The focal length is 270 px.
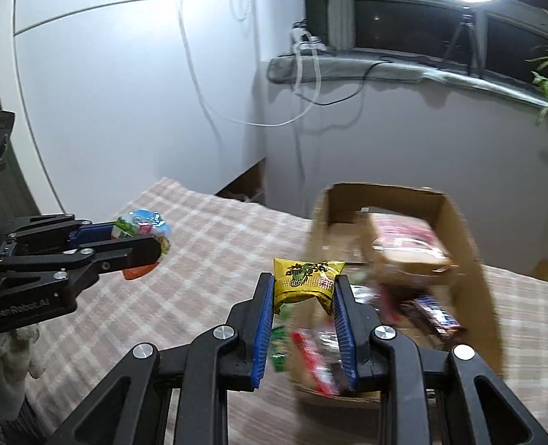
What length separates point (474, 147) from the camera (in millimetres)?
478

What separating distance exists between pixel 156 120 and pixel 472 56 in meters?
0.723

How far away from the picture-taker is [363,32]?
41.15 inches

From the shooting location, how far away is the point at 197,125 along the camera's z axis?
1.879 ft

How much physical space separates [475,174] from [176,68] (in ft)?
2.399

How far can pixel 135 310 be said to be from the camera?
10.62 inches

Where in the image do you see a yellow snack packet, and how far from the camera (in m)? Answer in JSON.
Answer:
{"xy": [305, 282], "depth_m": 0.114}

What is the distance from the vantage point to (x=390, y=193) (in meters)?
0.312

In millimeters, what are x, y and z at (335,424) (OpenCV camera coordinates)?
(44, 162, 163)

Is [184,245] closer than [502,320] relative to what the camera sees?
No

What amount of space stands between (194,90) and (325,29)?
0.921 metres

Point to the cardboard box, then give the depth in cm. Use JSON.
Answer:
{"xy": [463, 235], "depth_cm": 23.5}

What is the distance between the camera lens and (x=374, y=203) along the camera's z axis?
1.066 feet

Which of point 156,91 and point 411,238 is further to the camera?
point 156,91

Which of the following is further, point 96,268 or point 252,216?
point 252,216

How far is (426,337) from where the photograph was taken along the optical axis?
0.202m

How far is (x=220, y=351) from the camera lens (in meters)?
0.073

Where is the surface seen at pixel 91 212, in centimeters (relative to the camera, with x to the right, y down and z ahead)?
(-33.5, -1.6, 40.6)

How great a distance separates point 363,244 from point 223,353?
0.839 ft
